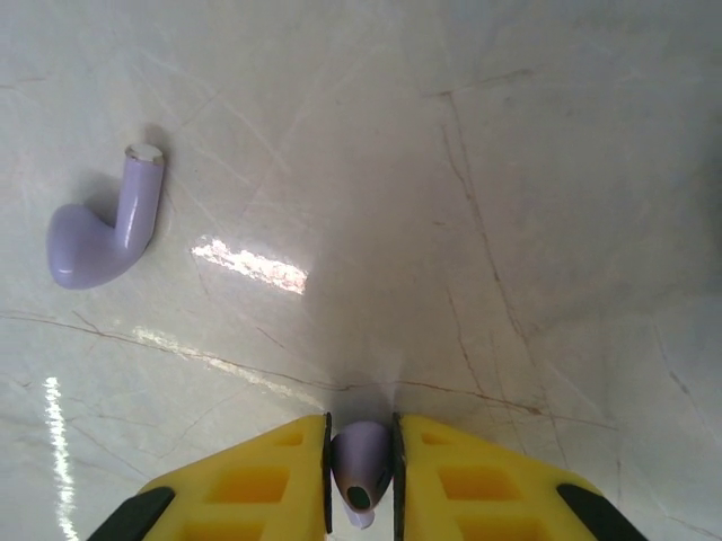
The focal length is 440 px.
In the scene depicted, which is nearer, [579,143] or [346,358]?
[579,143]

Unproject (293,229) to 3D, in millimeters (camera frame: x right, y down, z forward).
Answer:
(-11, -7, 78)

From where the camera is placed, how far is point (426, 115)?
2.51 inches

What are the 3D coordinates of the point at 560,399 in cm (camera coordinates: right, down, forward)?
(3.7, 2.3, 7.9)

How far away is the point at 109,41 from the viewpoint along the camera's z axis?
71 mm

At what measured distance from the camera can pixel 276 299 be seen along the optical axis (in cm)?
8.5

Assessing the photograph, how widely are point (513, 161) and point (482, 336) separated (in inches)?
1.20

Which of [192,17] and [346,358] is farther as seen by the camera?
[346,358]

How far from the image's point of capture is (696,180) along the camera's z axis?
59 millimetres

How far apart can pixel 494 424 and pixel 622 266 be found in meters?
0.038

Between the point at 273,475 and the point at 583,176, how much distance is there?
2.53 inches

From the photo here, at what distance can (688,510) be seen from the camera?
0.272ft

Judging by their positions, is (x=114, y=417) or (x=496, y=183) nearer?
(x=496, y=183)

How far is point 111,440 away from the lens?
121 millimetres

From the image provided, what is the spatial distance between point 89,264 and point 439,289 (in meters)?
0.063

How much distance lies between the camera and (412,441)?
0.077m

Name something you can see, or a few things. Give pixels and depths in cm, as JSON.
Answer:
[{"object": "lilac earbud", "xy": [361, 462], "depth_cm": 8.3}]

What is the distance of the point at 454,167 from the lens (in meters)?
0.066
